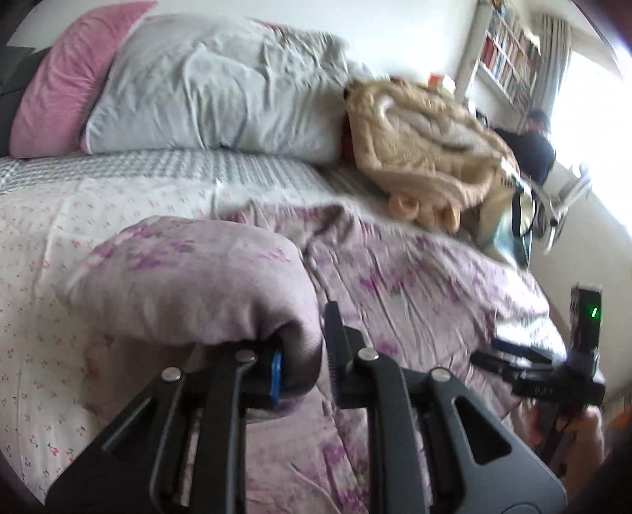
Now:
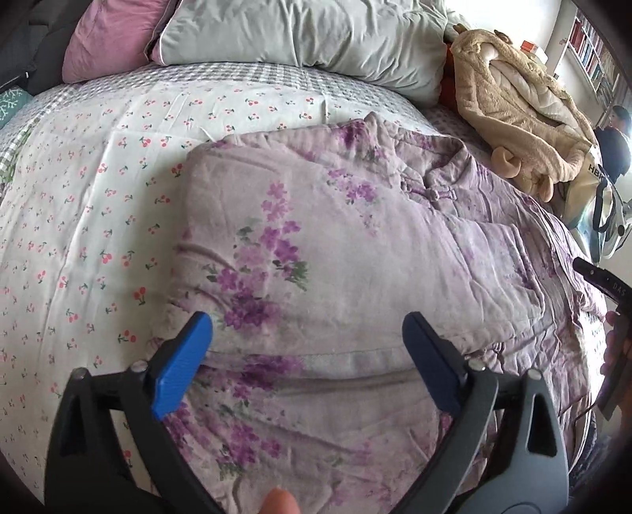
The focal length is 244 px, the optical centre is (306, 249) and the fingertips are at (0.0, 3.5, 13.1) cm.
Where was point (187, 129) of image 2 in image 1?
[105, 232]
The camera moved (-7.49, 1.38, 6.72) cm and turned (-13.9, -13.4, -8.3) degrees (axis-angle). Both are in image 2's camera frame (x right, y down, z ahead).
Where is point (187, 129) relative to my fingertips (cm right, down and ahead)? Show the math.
In image 1: (105, 232)
Lens distortion: too large to triangulate
Estimated depth ≈ 25.3 cm
Right of the camera ≈ -15.0 cm
Down from the camera ≈ -15.2 cm
From the fingertips = (right, down, depth) - fingertips = (-15.0, -15.2, 25.3) - (0.0, 3.5, 13.1) = (-15.0, -18.7, 12.2) cm
Would the fingertips close on that exact spot? no
